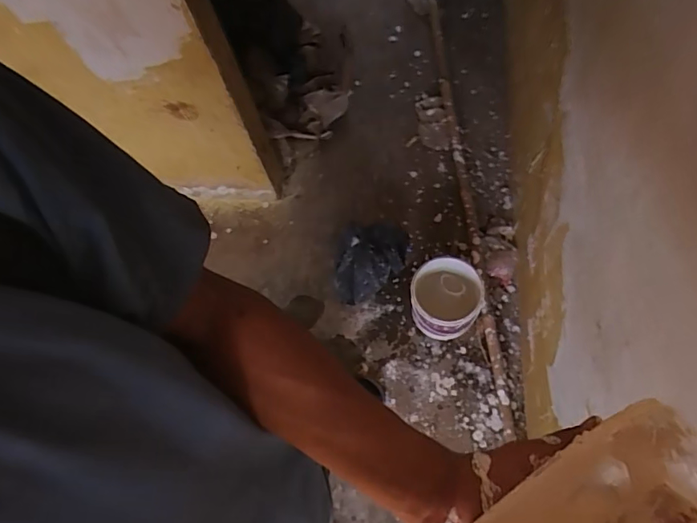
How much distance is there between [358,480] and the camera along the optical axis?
361 mm

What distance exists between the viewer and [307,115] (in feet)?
5.20

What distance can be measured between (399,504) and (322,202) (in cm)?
125.6

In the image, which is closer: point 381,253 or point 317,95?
point 381,253

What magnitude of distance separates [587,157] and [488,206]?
0.66m

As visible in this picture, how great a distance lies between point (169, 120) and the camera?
49.16 inches

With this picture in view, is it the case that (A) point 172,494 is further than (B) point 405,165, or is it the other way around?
(B) point 405,165

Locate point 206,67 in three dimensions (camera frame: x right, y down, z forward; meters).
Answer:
(-0.294, -0.404, 1.044)

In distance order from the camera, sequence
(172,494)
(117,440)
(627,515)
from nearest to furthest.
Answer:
(117,440)
(172,494)
(627,515)

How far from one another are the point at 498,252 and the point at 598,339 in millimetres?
649

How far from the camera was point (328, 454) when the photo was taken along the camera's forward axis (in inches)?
14.37

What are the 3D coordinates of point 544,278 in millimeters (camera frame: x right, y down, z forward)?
(446, 39, 1104)

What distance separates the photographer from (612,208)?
2.400 ft

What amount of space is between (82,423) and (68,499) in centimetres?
3.1

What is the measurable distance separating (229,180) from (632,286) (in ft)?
3.71

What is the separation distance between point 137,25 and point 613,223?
939 millimetres

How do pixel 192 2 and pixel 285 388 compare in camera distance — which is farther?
pixel 192 2

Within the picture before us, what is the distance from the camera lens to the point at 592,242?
81.6 cm

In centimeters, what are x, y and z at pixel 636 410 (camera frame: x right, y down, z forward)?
(18.1, 9.3, 30.2)

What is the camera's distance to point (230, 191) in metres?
1.53

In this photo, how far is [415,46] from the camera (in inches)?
66.33

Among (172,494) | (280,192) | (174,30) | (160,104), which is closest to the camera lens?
(172,494)

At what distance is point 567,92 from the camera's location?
3.190 feet
